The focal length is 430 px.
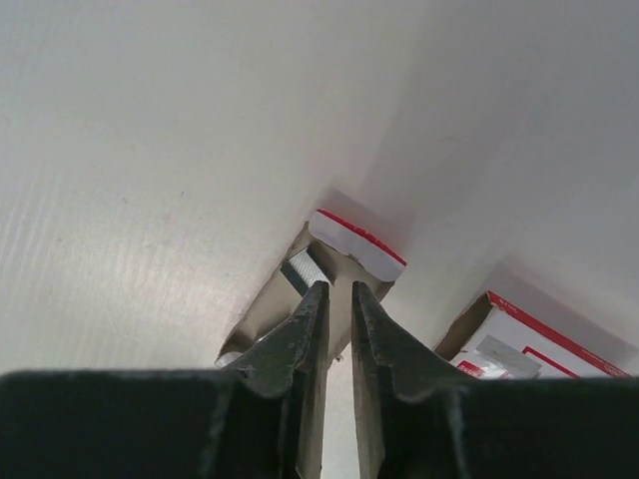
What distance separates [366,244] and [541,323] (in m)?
0.07

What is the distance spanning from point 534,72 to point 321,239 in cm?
8.9

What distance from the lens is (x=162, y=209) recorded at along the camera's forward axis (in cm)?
16.3

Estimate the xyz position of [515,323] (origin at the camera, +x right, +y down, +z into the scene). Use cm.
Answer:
(6.8, 2.9, 14.5)

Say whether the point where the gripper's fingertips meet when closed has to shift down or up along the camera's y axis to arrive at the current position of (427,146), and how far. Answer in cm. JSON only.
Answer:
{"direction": "up", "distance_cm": 4.9}

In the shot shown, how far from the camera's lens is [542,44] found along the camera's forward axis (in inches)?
5.20

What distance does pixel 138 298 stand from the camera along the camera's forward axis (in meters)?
0.17

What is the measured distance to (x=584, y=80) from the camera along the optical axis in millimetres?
134

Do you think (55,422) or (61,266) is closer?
(55,422)

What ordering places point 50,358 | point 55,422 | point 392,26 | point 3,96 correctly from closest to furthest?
1. point 55,422
2. point 392,26
3. point 3,96
4. point 50,358

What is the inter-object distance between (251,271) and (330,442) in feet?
0.28

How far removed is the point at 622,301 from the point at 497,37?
0.11 m

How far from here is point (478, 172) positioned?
5.74 inches

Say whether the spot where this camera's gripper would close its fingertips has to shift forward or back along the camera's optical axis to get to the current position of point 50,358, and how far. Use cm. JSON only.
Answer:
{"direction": "forward", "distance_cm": 4.0}

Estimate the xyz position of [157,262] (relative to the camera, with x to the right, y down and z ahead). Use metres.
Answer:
(-0.062, 0.009, 0.170)

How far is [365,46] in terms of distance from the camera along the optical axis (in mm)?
138

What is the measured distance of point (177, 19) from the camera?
0.14m

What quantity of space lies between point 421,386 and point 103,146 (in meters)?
0.14

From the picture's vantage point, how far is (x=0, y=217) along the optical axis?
0.561ft

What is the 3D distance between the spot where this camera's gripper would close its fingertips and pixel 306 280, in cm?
1.7

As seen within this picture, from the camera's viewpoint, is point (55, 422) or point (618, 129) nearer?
point (55, 422)

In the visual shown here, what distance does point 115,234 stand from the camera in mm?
168

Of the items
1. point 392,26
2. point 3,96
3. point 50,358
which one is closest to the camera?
point 392,26

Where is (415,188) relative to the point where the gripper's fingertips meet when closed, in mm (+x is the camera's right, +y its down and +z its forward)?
(27, -35, 1)

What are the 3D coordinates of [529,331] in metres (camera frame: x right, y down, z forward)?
(0.073, 0.032, 0.145)

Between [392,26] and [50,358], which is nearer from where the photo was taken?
[392,26]
